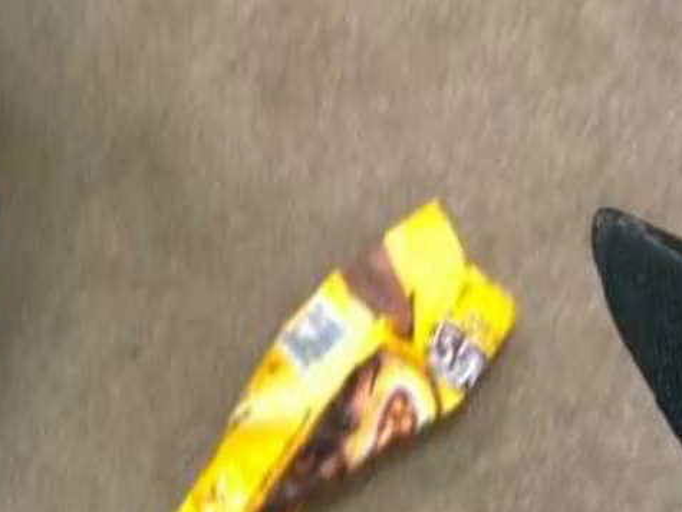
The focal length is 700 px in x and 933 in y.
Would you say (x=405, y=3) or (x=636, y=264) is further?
(x=405, y=3)

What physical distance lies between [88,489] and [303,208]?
15.4cm

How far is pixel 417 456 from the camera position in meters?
0.345

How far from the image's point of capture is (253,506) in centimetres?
30.2

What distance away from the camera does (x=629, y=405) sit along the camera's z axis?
349mm

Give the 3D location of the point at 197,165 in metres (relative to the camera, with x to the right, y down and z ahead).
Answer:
(-0.076, -0.036, 0.368)

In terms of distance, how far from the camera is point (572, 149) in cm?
36.7

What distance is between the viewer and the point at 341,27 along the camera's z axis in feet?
1.240

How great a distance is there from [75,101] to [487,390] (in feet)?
0.805

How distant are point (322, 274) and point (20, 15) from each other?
207mm

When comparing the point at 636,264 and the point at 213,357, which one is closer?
the point at 636,264

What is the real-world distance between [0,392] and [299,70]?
0.667 feet

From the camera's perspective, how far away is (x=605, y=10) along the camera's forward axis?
1.233 feet

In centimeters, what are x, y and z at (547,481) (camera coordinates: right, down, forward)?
(9.5, 7.9, 34.4)

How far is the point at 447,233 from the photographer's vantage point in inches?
13.62

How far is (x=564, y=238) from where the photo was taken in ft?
1.183

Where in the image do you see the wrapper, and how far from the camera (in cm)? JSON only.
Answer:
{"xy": [332, 412], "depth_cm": 31.6}

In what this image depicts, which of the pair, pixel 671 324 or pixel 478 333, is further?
pixel 478 333
